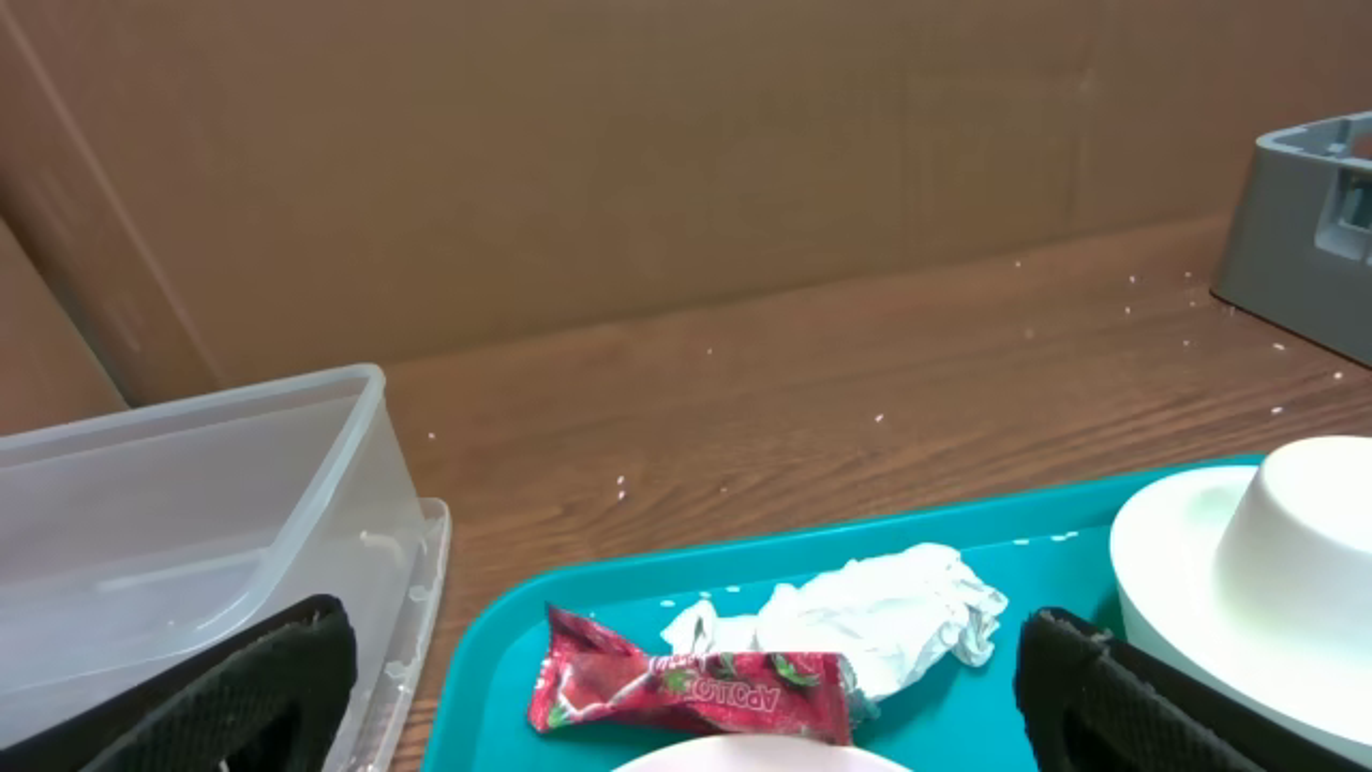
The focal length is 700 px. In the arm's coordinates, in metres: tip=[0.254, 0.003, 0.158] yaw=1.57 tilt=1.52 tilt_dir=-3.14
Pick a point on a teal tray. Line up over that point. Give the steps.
Teal tray: at (1032, 537)
Where the gripper would land: below the image
Gap right in the image ~ 0.136 m
Gap up in the image ~ 0.180 m
Image right, in the arm's axes = (cos(yaw), sin(yaw)) = (cos(1.57), sin(1.57)) = (0.001, 1.000)
Image up, in the arm's axes = (-sin(yaw), cos(yaw)) = (-1.000, 0.001)
Move = gap right * image right + gap up * image up = 0.136 * (0.001, 1.000) + 0.180 * (-1.000, 0.001) = (-0.180, 0.136) m
New position = tip + move = (0.254, 0.003) + (-0.180, 0.136) = (0.074, 0.139) m
Length of the move = sqrt((-0.180)**2 + 0.136**2) = 0.226 m
Lined up already (within 0.02 m)? 0.226 >= 0.02, so no
